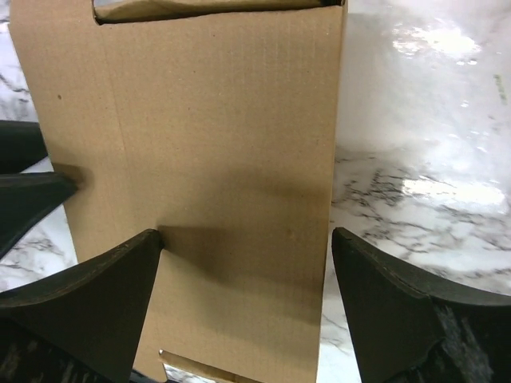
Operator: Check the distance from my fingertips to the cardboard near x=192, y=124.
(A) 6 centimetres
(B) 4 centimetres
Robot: (A)
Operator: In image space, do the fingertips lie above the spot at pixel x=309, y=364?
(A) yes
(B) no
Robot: (A)
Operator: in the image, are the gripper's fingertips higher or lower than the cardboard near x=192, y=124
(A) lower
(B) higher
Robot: (A)
